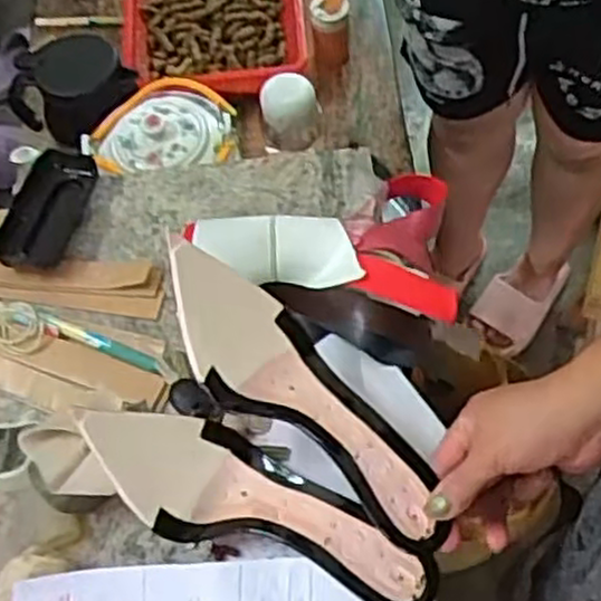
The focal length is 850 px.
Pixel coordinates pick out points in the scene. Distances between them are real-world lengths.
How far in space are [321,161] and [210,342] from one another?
0.799 ft

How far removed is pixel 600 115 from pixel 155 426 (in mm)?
685

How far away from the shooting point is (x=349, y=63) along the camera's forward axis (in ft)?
3.702

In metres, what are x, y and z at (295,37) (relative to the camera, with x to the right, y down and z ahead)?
(-0.006, -0.339, 1.102)

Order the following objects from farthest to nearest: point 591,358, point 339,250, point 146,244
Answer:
point 146,244 → point 339,250 → point 591,358

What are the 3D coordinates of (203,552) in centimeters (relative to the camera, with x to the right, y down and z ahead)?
(-6.4, 16.6, 55.6)

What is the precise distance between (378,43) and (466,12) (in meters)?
0.289

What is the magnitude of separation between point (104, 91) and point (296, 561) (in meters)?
0.603

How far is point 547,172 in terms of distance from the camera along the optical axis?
46.12 inches

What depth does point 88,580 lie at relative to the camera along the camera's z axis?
50.8cm

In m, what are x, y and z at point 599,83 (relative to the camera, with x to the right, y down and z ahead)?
(0.325, -0.237, 0.914)

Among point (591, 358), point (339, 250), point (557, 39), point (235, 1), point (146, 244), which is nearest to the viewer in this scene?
point (591, 358)

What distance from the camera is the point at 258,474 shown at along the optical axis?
56.1 cm

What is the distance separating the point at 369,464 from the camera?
531 mm

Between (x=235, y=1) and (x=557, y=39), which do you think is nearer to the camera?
(x=557, y=39)

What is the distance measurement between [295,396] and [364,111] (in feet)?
2.035

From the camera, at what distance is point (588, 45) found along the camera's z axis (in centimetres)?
86.8

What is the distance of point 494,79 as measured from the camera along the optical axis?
0.989 m

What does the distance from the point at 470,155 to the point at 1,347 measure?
2.444ft

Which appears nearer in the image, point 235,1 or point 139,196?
point 139,196

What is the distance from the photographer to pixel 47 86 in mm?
932

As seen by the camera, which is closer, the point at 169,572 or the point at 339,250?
the point at 169,572

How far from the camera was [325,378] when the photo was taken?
1.833 feet
